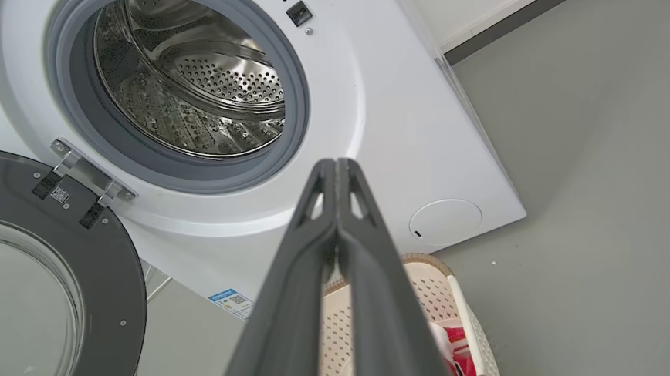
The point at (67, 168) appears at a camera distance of 55 centimetres.
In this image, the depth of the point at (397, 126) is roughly 49 centimetres.
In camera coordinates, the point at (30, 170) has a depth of 51 centimetres.
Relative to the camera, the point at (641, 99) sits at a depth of 64 centimetres.
